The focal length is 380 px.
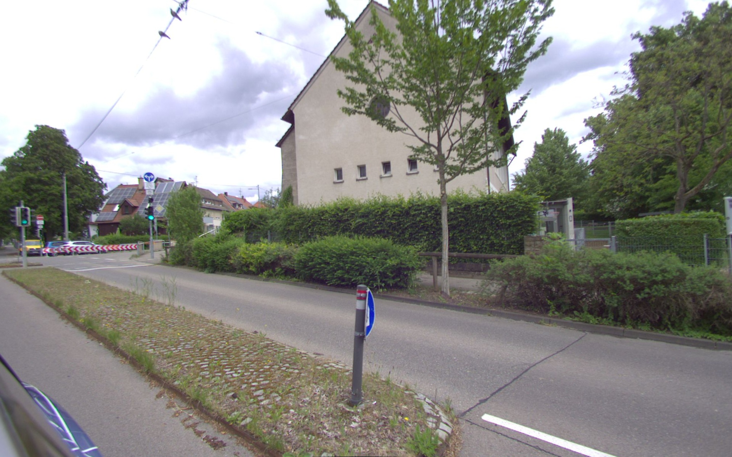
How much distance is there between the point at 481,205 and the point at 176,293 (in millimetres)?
8905

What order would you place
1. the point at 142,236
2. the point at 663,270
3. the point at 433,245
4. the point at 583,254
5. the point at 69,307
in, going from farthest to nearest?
the point at 142,236 > the point at 433,245 > the point at 69,307 > the point at 583,254 > the point at 663,270

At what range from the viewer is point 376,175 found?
23.1 m

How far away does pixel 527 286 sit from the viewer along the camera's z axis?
675 centimetres

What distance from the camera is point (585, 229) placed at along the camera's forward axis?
79.7ft

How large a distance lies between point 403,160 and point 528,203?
492 inches

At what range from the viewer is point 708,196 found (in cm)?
2541

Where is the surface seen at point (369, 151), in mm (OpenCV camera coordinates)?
(560, -4483, 23255)

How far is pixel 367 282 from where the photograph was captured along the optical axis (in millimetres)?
9190

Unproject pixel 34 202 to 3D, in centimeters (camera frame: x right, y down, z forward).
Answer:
(-4547, -341, 5303)

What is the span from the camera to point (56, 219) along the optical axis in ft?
175

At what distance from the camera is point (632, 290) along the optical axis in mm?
5645

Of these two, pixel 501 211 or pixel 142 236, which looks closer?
pixel 501 211

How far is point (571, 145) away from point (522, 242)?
1625 inches

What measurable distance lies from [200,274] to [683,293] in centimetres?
1468

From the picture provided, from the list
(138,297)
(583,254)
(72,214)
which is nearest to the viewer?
(583,254)

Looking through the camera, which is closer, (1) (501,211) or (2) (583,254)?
(2) (583,254)

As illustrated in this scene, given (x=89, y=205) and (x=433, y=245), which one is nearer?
(x=433, y=245)

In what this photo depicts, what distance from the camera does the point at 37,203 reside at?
173 ft

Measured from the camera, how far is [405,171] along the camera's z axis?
22332 millimetres

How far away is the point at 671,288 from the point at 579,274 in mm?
1225

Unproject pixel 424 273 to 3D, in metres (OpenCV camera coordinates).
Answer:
(1.53, 1.08, 9.11)

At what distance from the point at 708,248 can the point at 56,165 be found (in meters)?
69.0
